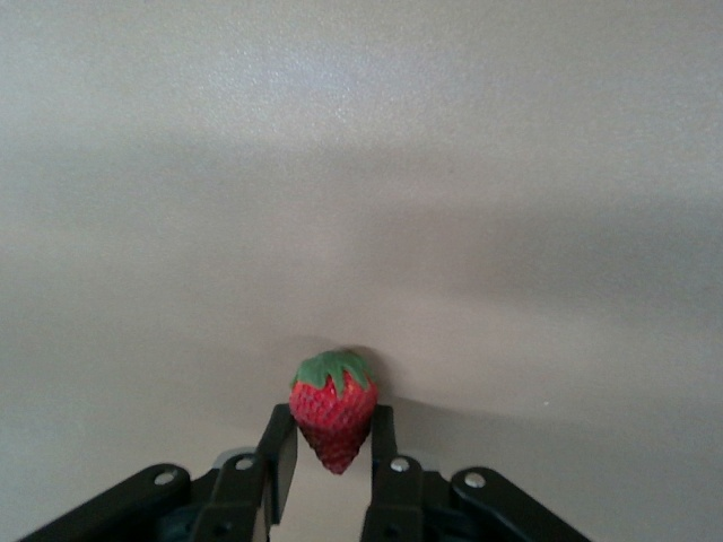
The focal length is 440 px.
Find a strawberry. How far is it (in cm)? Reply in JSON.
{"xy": [332, 401], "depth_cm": 14.0}
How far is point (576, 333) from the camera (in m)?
0.143
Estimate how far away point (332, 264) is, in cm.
15.5
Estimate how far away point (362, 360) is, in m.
0.156
